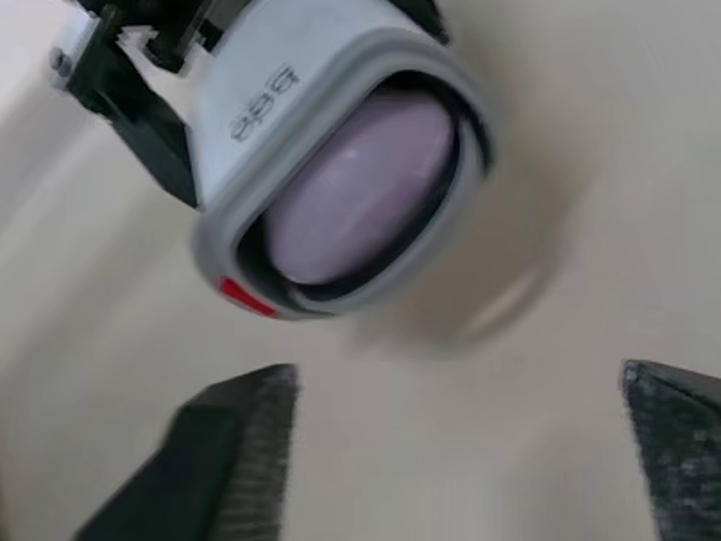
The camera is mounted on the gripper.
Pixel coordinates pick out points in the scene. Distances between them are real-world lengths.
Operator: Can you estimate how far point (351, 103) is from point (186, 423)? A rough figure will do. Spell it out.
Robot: eight centimetres
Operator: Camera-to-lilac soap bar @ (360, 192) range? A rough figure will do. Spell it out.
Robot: fourteen centimetres
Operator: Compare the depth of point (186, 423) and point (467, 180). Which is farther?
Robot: point (467, 180)
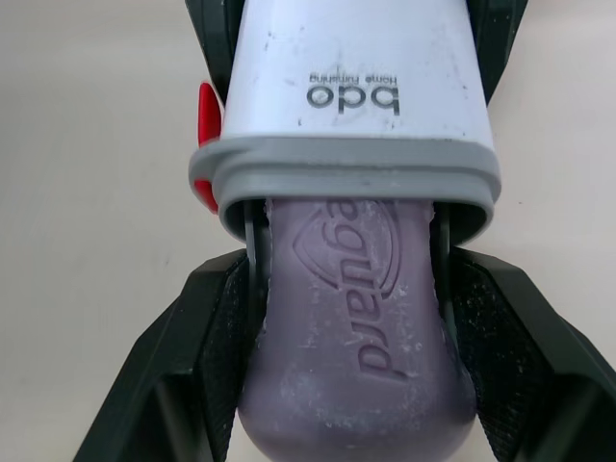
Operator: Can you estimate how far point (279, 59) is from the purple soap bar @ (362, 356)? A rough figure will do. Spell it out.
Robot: six centimetres
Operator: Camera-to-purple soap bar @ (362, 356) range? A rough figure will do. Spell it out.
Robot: seven centimetres
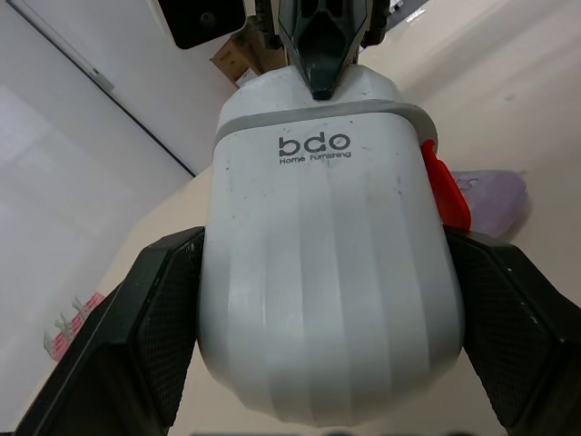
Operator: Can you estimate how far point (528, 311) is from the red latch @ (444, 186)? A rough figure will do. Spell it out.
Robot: four centimetres
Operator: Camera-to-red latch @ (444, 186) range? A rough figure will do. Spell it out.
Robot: ten centimetres
